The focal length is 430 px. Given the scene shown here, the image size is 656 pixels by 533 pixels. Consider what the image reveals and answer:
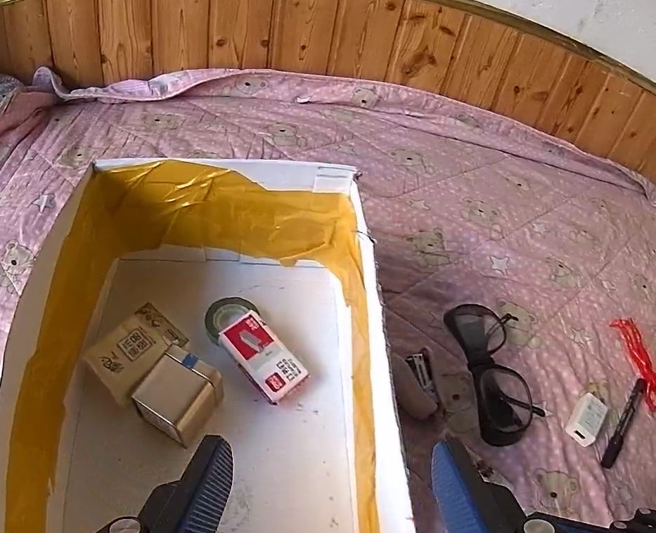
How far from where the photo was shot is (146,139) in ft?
1.727

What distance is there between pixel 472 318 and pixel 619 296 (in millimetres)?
262

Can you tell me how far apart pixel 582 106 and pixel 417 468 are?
68.2cm

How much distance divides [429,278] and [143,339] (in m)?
0.287

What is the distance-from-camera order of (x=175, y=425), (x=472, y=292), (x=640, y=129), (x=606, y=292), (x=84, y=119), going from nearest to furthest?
(x=175, y=425)
(x=472, y=292)
(x=606, y=292)
(x=84, y=119)
(x=640, y=129)

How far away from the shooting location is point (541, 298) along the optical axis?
45.8 cm

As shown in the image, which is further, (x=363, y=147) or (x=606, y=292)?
(x=363, y=147)

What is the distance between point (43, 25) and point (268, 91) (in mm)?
408

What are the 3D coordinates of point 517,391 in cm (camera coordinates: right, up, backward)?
(17.9, -11.2, -36.6)

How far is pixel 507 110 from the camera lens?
666 mm

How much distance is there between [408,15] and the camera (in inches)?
22.09

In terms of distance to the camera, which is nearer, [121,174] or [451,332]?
[121,174]

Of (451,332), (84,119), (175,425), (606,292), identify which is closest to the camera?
(175,425)

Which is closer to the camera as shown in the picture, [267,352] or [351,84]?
[267,352]

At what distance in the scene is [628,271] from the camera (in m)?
0.532

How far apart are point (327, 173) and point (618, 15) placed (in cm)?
61.5

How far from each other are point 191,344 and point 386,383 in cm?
19.8

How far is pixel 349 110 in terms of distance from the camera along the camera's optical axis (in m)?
0.646

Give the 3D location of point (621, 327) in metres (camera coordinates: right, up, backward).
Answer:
(0.361, -0.061, -0.441)

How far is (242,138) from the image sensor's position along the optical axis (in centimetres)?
55.6

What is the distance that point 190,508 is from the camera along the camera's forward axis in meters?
0.079

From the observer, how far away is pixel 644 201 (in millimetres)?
712

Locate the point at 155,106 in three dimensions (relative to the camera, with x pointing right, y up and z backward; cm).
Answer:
(-25.9, 25.2, -59.4)
